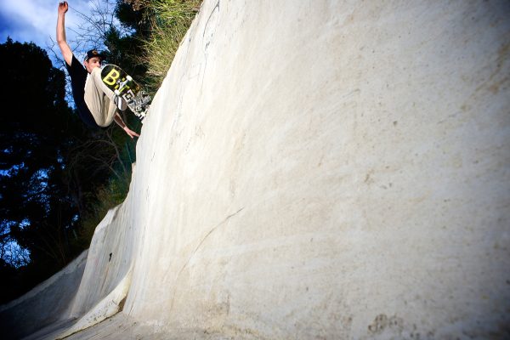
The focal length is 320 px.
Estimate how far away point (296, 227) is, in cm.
117.7
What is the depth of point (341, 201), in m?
1.063
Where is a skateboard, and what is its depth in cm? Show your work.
Position in the image: (127, 89)
Opposite edges: (104, 66), (146, 113)
Apparent size = sqrt((146 - 104)^2 + (113 - 66)^2) = 63 px
Physical size ≈ 72.0 cm
Distance from the camera = focal length * physical size / apparent size = 320 * 72.0 / 63 = 365.7 cm
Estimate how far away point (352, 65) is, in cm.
110.1
